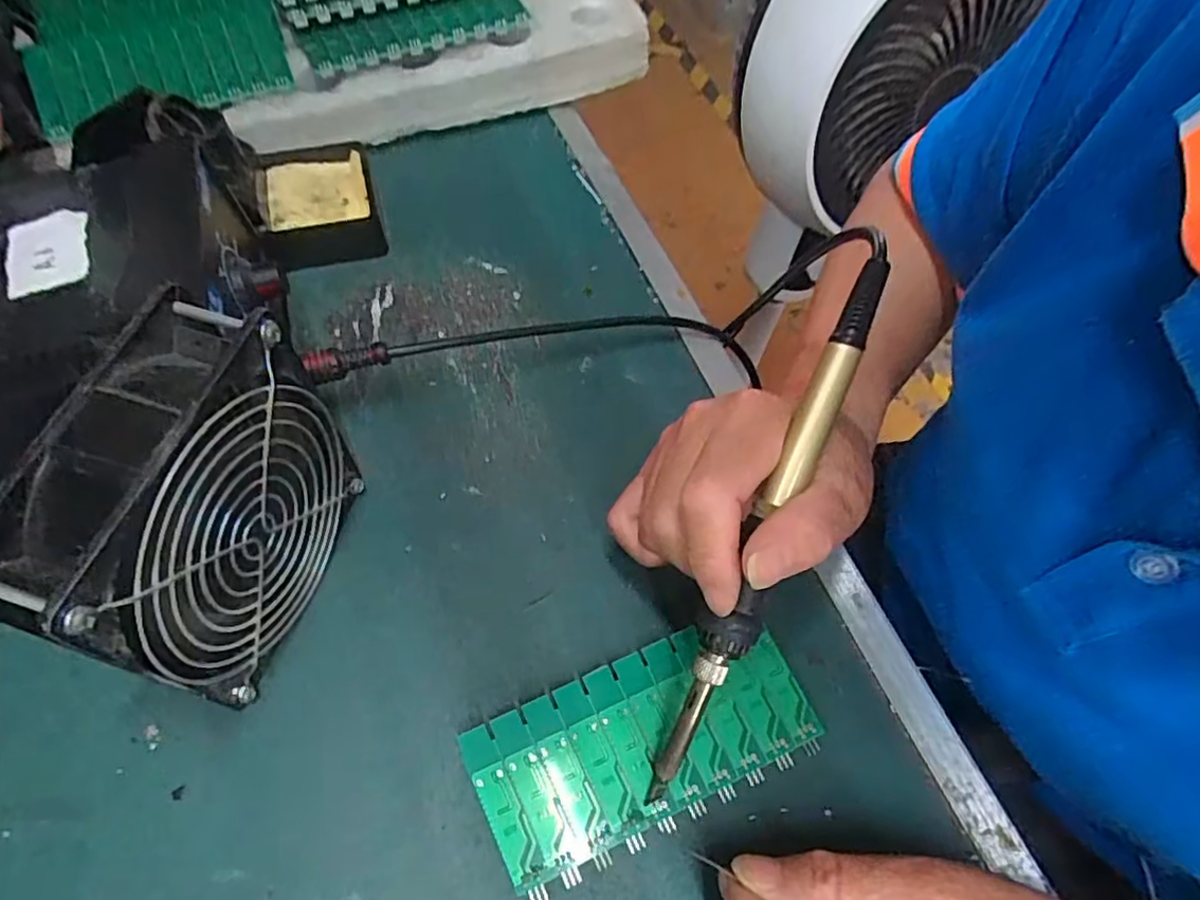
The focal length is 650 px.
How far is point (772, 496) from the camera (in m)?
0.228
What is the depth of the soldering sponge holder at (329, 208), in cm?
38.2
